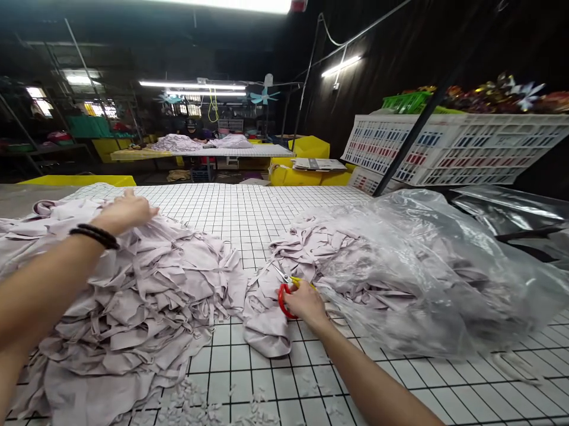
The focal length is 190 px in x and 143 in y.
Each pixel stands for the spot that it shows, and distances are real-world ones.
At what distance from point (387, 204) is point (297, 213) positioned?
360mm

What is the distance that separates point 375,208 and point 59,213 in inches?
37.82

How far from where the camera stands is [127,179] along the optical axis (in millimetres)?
1255

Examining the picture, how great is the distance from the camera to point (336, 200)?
3.922 feet

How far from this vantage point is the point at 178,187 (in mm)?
1107

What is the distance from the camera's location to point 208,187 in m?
1.165

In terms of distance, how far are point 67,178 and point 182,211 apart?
112.3cm

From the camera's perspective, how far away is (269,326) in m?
0.395

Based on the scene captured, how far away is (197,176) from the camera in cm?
284.4

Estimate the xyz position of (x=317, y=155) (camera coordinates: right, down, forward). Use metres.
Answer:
(0.366, -0.919, 2.372)

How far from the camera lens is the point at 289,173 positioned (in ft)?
6.332

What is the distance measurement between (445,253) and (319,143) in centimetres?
223.5

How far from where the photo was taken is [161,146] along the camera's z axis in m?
2.295

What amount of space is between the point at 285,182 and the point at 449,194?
46.26 inches

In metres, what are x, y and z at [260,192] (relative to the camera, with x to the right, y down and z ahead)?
(-0.160, -0.174, 1.169)

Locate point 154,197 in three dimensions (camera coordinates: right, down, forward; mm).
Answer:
(-746, -120, 938)

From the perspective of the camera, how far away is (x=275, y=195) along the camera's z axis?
3.807 ft
